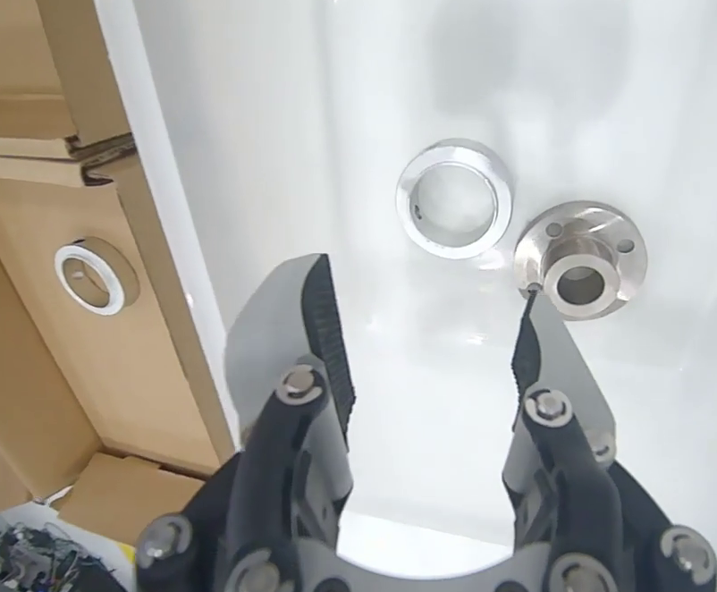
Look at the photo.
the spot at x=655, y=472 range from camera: 9.0 inches.
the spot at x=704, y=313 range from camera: 6.8 inches.
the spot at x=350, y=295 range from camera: 9.3 inches.
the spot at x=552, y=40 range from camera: 5.7 inches.
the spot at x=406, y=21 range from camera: 6.2 inches.
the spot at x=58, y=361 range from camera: 15.0 inches.
